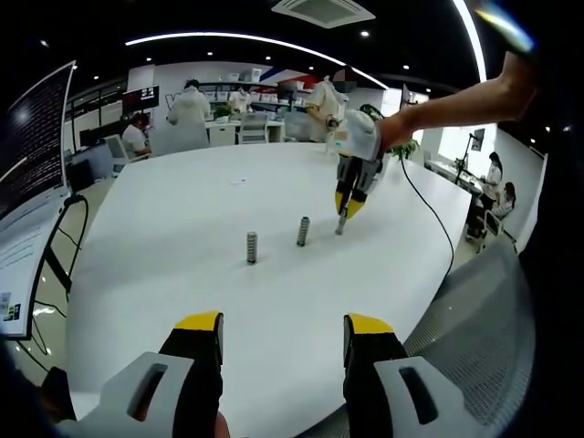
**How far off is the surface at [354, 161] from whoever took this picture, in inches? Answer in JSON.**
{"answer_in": 12.9}

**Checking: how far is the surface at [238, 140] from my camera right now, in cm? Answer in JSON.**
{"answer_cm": 289.1}

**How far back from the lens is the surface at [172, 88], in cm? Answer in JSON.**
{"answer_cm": 364.1}

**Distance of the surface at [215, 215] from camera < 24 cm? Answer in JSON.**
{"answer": false}

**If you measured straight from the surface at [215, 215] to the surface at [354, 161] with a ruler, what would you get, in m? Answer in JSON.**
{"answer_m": 0.315}

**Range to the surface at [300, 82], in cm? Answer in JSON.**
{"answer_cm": 498.9}

